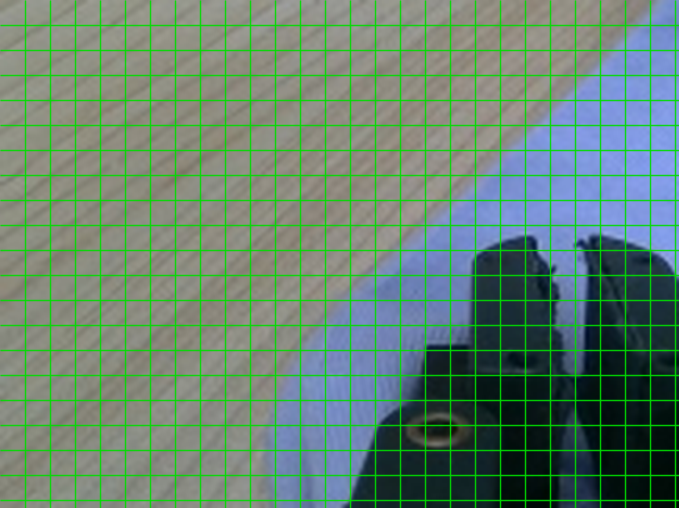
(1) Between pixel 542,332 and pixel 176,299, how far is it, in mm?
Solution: 68 millimetres
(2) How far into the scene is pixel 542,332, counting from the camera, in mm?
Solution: 78 millimetres
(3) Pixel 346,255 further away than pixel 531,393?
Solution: Yes
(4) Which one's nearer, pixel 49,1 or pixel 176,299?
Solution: Pixel 176,299
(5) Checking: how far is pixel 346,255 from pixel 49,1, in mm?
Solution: 81 millimetres
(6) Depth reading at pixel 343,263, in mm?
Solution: 128 millimetres
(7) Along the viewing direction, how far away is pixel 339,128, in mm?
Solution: 140 millimetres
